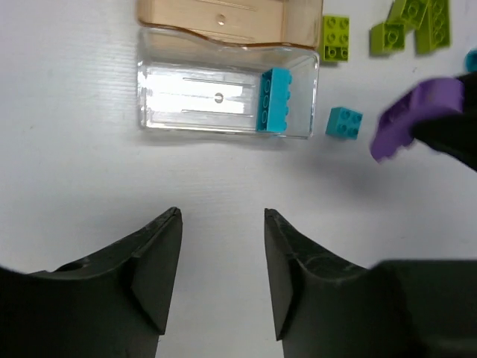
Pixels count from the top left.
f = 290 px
Input: Check which is nearer my gripper tips — the lime green lego at (333,50) or the purple studded lego at (437,97).
Output: purple studded lego
Input: Does the extended centerline of the gripper come within 0.04m of the teal lego at (276,95)?
Output: No.
